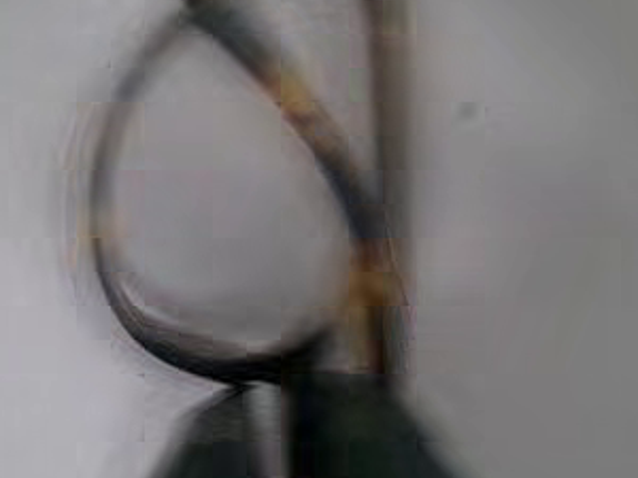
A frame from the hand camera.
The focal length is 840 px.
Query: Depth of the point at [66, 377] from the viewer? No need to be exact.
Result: around 114 mm
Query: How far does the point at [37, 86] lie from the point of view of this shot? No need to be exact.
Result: around 120 mm
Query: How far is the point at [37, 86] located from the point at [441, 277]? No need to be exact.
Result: around 63 mm
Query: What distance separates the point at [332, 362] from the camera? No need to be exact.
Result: around 110 mm
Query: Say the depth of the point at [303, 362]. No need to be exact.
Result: around 110 mm
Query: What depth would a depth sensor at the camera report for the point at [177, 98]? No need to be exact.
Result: around 118 mm
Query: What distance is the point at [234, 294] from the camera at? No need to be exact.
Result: around 113 mm
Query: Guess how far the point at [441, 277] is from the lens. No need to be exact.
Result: around 112 mm
